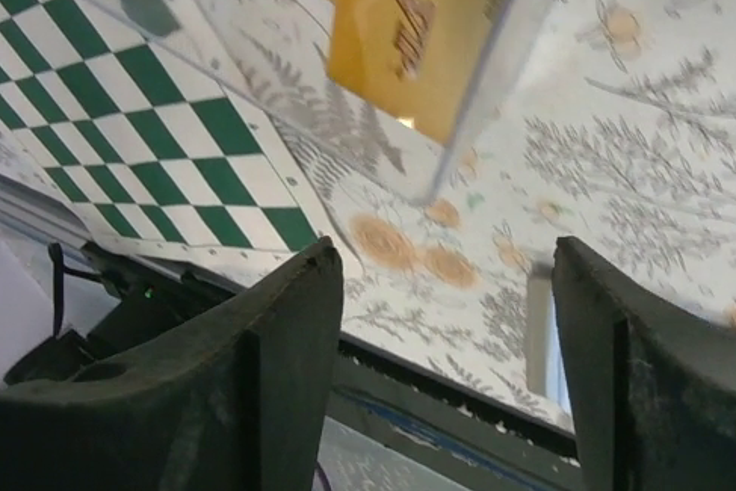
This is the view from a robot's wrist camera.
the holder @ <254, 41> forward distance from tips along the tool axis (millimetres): 150
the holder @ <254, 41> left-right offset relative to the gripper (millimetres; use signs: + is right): -88
